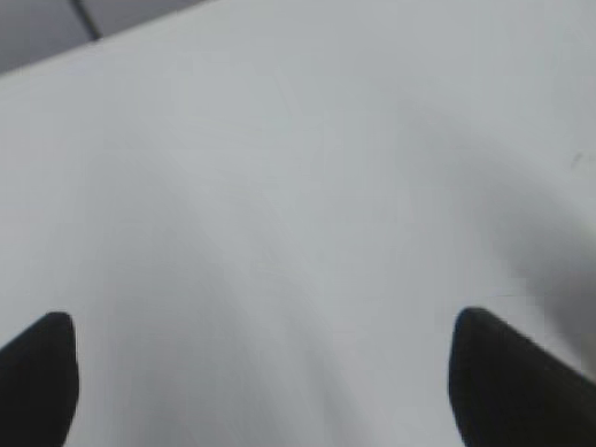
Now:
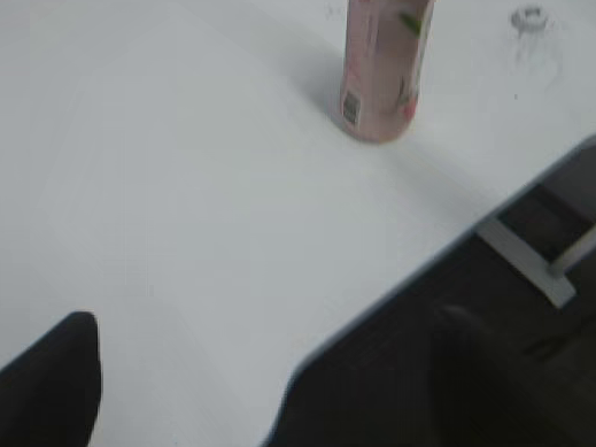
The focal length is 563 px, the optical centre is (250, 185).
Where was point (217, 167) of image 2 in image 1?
[374, 437]
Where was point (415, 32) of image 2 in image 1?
out of view
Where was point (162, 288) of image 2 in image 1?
out of view
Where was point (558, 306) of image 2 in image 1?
out of view
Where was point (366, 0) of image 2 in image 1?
out of view
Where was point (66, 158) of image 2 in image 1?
[150, 365]
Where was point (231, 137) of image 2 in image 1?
[399, 376]
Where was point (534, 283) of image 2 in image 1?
out of view
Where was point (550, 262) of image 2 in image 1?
out of view
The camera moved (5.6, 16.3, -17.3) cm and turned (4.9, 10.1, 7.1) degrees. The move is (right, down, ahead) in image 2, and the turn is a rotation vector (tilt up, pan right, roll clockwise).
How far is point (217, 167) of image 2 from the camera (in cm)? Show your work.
Match in image 1: (374, 437)
Lens distortion: small
Corrected for the turn = (374, 437) rotated by (-4.9, -10.1, -7.1) degrees = (309, 477)
Shift in y = 477 - 167 = 310 px
Pixels from centre = 477 - 185 = 292 px
Depth = (focal length × move down - pixels from centre × move ahead) / shift = (563 × 16.3 - 292 × (-17.3)) / 310 = (9176.9 - (-5051.6)) / 310 = 14228.5 / 310 = 45.9 cm
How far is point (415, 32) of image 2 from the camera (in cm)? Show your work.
Match in image 1: out of view, so can't triangulate
Estimated depth ≈ 39.0 cm
